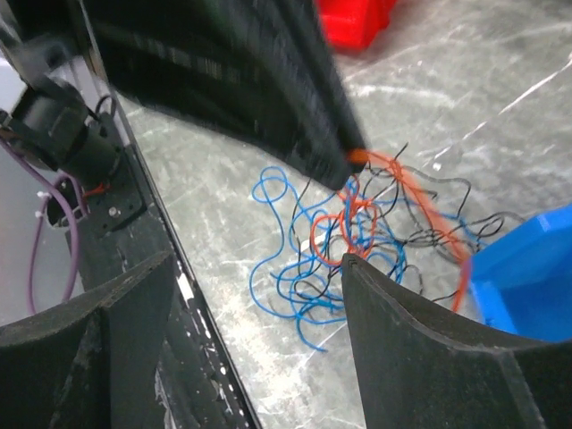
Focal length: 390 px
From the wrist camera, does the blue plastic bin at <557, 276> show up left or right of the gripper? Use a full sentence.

Relative to my fingers, the blue plastic bin at <557, 276> is on my right.

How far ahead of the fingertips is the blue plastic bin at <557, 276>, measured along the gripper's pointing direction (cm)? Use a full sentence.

The along-axis distance from the fingertips to the blue plastic bin at <557, 276> works out to 6.5 centimeters.

